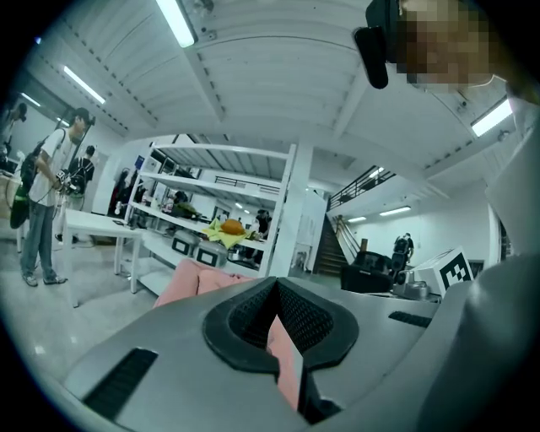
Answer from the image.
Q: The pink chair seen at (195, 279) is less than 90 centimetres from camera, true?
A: yes
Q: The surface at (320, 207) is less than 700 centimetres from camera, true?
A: yes
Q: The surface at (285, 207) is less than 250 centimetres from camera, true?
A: yes
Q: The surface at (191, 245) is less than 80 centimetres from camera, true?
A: no
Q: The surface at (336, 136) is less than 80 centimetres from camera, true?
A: no
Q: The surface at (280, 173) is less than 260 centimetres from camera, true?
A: yes
